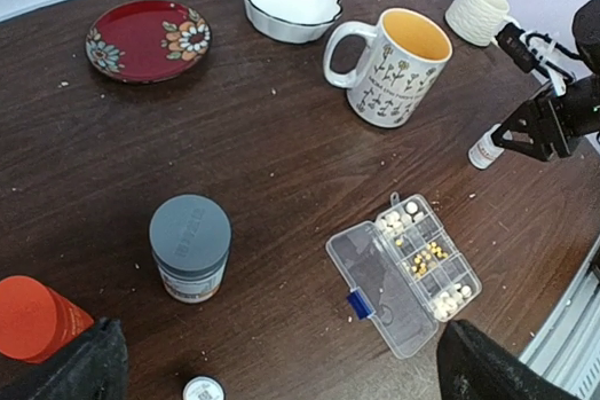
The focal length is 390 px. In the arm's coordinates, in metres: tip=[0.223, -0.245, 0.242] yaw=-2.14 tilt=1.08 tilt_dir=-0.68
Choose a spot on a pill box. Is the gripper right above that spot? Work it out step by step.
Pill box: pixel (404, 297)
Where the gripper would land: (226, 378)
Error right in the picture ~ 0.165 m
Error up in the picture ~ 0.074 m
Picture right, in the arm's axes = (cos(yaw), sin(yaw)) = (cos(-2.14), sin(-2.14)) = (-0.539, -0.842)
Picture up, in the arm's axes = (-sin(yaw), cos(yaw)) = (0.842, -0.539)
Move = error right * picture right + error up * picture up = 0.165 * (-0.539, -0.842) + 0.074 * (0.842, -0.539) = (-0.027, -0.179) m
Goal = tip + move = (0.223, -0.245) + (-0.027, -0.179) = (0.196, -0.424) m
Distance to move = sqrt((-0.027)**2 + (-0.179)**2) = 0.181 m
Lined up (within 0.02 m)? 0.181 >= 0.02, so no
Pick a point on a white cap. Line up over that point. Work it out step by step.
White cap: pixel (204, 394)
Where the gripper would land: (226, 378)
Error right in the picture ~ -0.018 m
Error up in the picture ~ -0.016 m
Picture right, in the arm's axes = (cos(yaw), sin(yaw)) = (cos(-2.14), sin(-2.14)) = (-0.539, -0.842)
Picture up, in the arm's axes = (-sin(yaw), cos(yaw)) = (0.842, -0.539)
Move = error right * picture right + error up * picture up = -0.018 * (-0.539, -0.842) + (-0.016) * (0.842, -0.539) = (-0.004, 0.024) m
Goal = tip + move = (0.223, -0.245) + (-0.004, 0.024) = (0.219, -0.221) m
Distance to move = sqrt((-0.004)**2 + 0.024**2) = 0.024 m
Already lined up (within 0.02 m)? 0.024 >= 0.02, so no
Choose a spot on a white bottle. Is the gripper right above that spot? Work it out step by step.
White bottle: pixel (483, 153)
Where the gripper would land: (226, 378)
Error right in the picture ~ 0.297 m
Error up in the picture ~ 0.243 m
Picture right, in the arm's axes = (cos(yaw), sin(yaw)) = (cos(-2.14), sin(-2.14)) = (-0.539, -0.842)
Picture up, in the arm's axes = (-sin(yaw), cos(yaw)) = (0.842, -0.539)
Move = error right * picture right + error up * picture up = 0.297 * (-0.539, -0.842) + 0.243 * (0.842, -0.539) = (0.045, -0.381) m
Goal = tip + move = (0.223, -0.245) + (0.045, -0.381) = (0.268, -0.626) m
Distance to move = sqrt(0.045**2 + (-0.381)**2) = 0.384 m
Lined up (within 0.02 m)? 0.384 >= 0.02, so no
